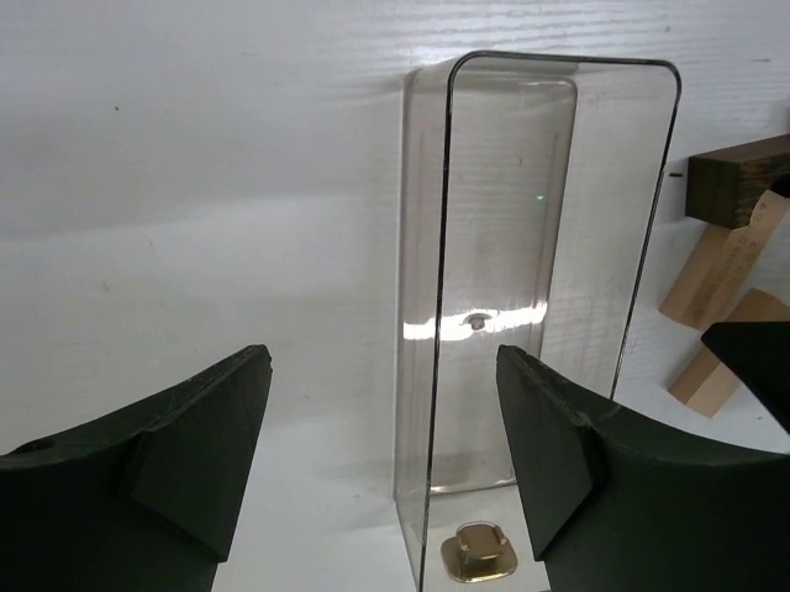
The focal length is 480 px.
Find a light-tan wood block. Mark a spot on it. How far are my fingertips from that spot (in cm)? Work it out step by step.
Where the fingertips would meet: pixel (379, 355), depth ≈ 14.9 cm
Light-tan wood block: pixel (720, 264), depth ≈ 23.8 cm
Ahead = object depth - fingertip depth = 23.8 - 14.9 = 8.9 cm
Right of the fingertips ≈ 16.6 cm
Down from the fingertips ≈ -3.5 cm
Total distance = sqrt(ahead^2 + right^2 + down^2) = sqrt(8.9^2 + 16.6^2 + (-3.5)^2) = 19.2 cm
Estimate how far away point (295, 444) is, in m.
0.245
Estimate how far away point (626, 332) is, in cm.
25.9
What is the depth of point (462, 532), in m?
0.252
